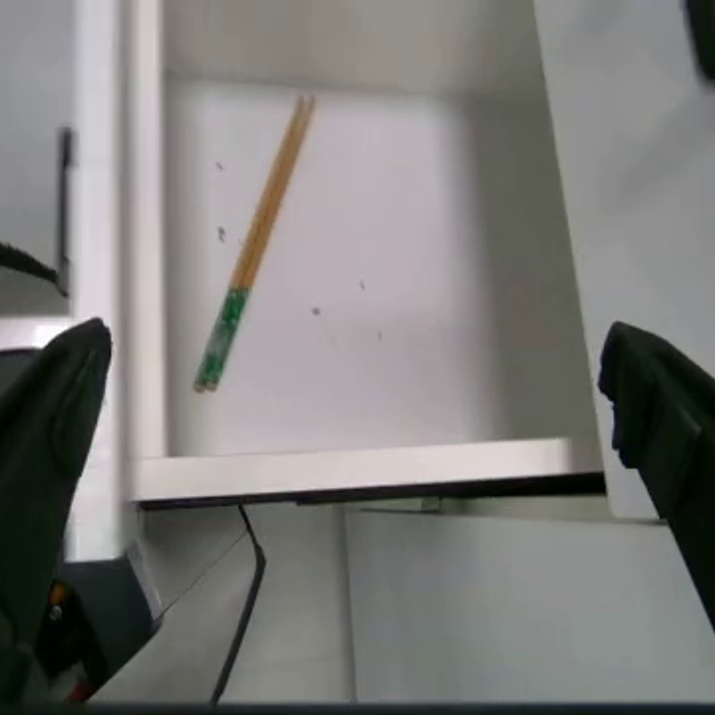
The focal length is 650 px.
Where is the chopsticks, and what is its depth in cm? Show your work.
Position in the image: (255, 251)
Endpoints: (203, 391), (307, 95)
Size in the image = sqrt((307 - 203)**2 + (391 - 95)**2) = 314 px
Physical size ~ 22.7 cm
Distance from the camera = focal length * physical size / size in the image = 650 * 22.7 / 314 = 47.0 cm
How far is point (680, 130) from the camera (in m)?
0.24
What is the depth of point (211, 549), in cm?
53.8
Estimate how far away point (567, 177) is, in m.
0.30
